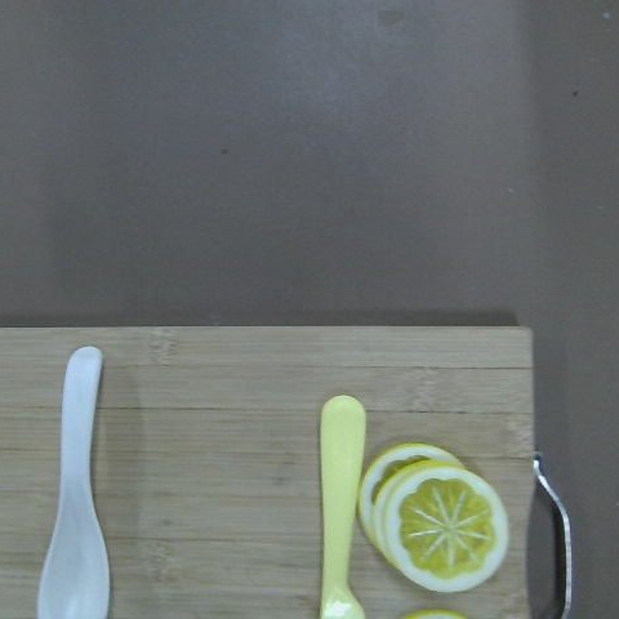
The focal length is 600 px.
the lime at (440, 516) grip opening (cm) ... 6.2
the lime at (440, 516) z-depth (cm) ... 28.1
